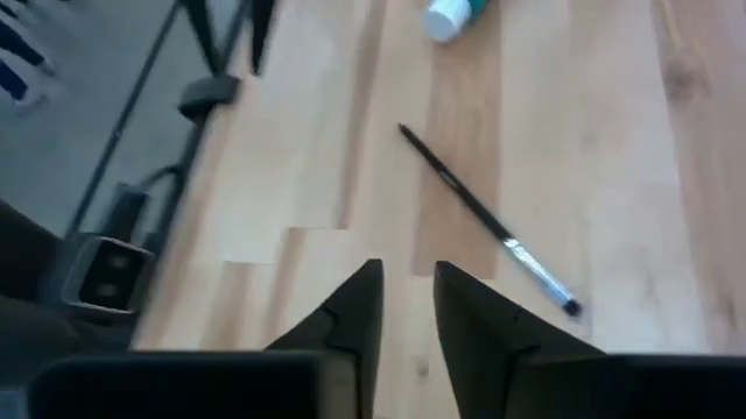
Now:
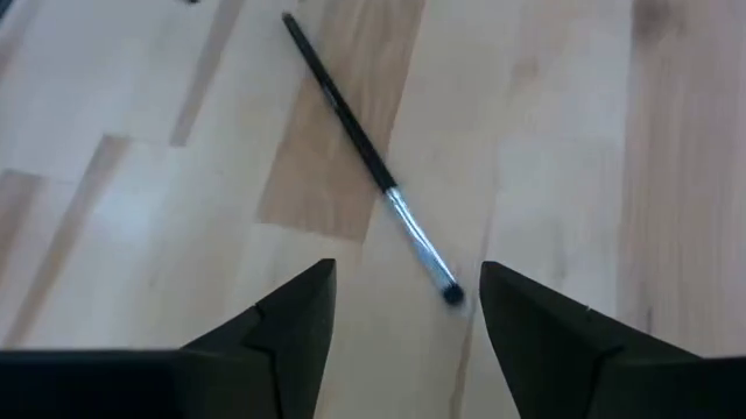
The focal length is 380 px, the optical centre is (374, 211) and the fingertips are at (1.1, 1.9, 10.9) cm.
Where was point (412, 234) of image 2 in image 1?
[530, 268]
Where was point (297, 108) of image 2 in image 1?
[424, 189]
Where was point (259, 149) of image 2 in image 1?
[402, 223]
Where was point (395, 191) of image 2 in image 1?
[512, 240]
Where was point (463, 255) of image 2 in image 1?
[572, 279]
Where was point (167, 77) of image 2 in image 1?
[321, 180]
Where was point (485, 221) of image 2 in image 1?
[583, 253]
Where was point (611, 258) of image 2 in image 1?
[688, 275]
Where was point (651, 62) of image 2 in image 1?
[687, 119]
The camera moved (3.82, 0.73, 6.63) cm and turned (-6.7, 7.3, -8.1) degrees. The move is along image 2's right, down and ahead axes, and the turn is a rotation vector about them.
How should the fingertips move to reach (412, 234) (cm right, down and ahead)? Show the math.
Match in image 1: (530, 268)
Lens distortion: small
With the camera's turn undone = (530, 268) rotated by (6.7, -7.3, 8.1) degrees = (469, 239)
Disparity in x = 469 - 412 = 57 px
Pixels from centre = 469 - 374 = 95 px
Depth = (focal length * move right - pixels from centre * move ahead) / disparity = (380 * 3.82 - 95 * 6.63) / 57 = (1451.6 - 629.85) / 57 = 821.75 / 57 = 14.4 cm
Right of the camera = (x - centre x) * depth / focal length = (412 - 374) * 14.4 / 380 = 1.4 cm
Down from the camera = (y - centre y) * depth / focal length = (234 - 211) * 14.4 / 380 = 0.9 cm
Offset = (right, down, depth) - fingertips = (1.4, 0.9, 14.4) - (1.1, 1.9, 10.9) = (0.3, -1.0, 3.5) cm
If I closed now, would that point be between the fingertips? no
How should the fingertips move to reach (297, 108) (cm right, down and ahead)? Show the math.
Match in image 1: (424, 189)
Lens distortion: small
With the camera's turn undone = (424, 189) rotated by (6.7, -7.3, 8.1) degrees = (381, 148)
Disparity in x = 381 - 297 = 84 px
Pixels from centre = 381 - 374 = 7 px
Depth = (focal length * move right - pixels from centre * move ahead) / disparity = (380 * 3.82 - 7 * 6.63) / 84 = (1451.6 - 46.41) / 84 = 1405.19 / 84 = 16.7 cm
Right of the camera = (x - centre x) * depth / focal length = (297 - 374) * 16.7 / 380 = -3.4 cm
Down from the camera = (y - centre y) * depth / focal length = (108 - 211) * 16.7 / 380 = -4.5 cm
Offset = (right, down, depth) - fingertips = (-3.4, -4.5, 16.7) - (1.1, 1.9, 10.9) = (-4.5, -6.4, 5.8) cm
If I closed now, would that point be between the fingertips? no
